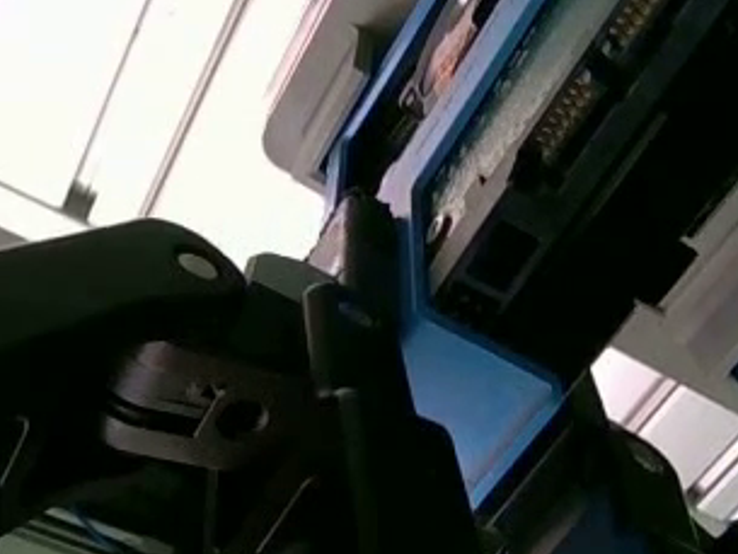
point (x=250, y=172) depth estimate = 0.294 m
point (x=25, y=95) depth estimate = 0.285 m
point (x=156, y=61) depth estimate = 0.279 m
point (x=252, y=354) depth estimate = 0.111 m
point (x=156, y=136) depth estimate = 0.289 m
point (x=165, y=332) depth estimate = 0.103 m
